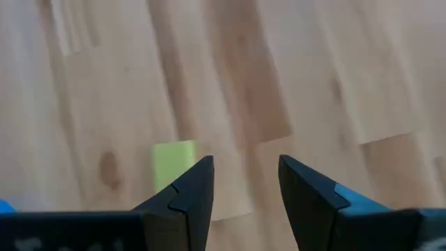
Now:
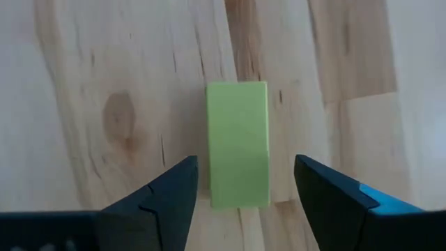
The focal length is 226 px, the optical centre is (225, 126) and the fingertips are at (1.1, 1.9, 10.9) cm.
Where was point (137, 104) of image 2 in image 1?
[118, 160]
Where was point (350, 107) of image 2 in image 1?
[257, 150]
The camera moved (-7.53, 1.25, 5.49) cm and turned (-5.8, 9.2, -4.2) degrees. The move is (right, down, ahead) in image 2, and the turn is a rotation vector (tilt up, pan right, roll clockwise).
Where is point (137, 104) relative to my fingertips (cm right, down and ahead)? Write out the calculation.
In image 1: (118, 160)
Lens distortion: small
Corrected for the turn = (118, 160) rotated by (5.8, -9.2, 4.2) degrees = (69, 129)
Disparity in x = 69 - 137 = -68 px
Pixels from centre = 69 - 225 = -156 px
Depth = (focal length * move right - pixels from centre * move ahead) / disparity = (226 * (-7.53) - (-156) * 5.49) / (-68) = (-1701.78 - (-856.44)) / (-68) = -845.34 / (-68) = 12.4 cm
Right of the camera = (x - centre x) * depth / focal length = (137 - 225) * 12.4 / 226 = -4.8 cm
Down from the camera = (y - centre y) * depth / focal length = (104 - 126) * 12.4 / 226 = -1.2 cm
Offset = (right, down, depth) - fingertips = (-4.8, -1.2, 12.4) - (1.1, 1.9, 10.9) = (-5.9, -3.1, 1.5) cm
Between the fingers? no
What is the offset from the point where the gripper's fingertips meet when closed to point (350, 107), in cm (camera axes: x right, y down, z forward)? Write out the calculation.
In image 1: (257, 150)
Lens distortion: small
Corrected for the turn = (257, 150) rotated by (5.8, -9.2, 4.2) degrees = (219, 128)
Disparity in x = 219 - 350 = -131 px
Pixels from centre = 219 - 225 = -6 px
Depth = (focal length * move right - pixels from centre * move ahead) / disparity = (226 * (-7.53) - (-6) * 5.49) / (-131) = (-1701.78 - (-32.94)) / (-131) = -1668.84 / (-131) = 12.7 cm
Right of the camera = (x - centre x) * depth / focal length = (350 - 225) * 12.7 / 226 = 7.0 cm
Down from the camera = (y - centre y) * depth / focal length = (107 - 126) * 12.7 / 226 = -1.1 cm
Offset = (right, down, depth) - fingertips = (7.0, -1.1, 12.7) - (1.1, 1.9, 10.9) = (5.9, -3.0, 1.8) cm
Between the fingers? no
